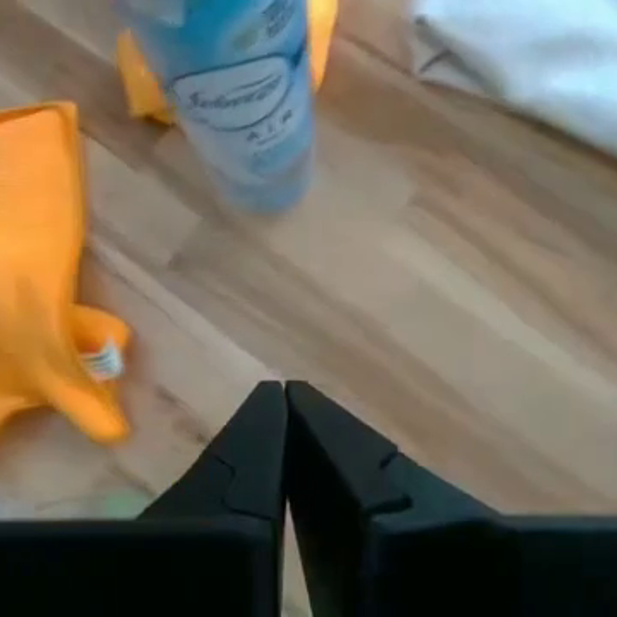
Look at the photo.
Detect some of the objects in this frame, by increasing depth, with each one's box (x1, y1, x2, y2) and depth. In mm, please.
blue spray can: [120, 0, 314, 213]; 169 mm
orange cloth: [117, 0, 338, 125]; 305 mm

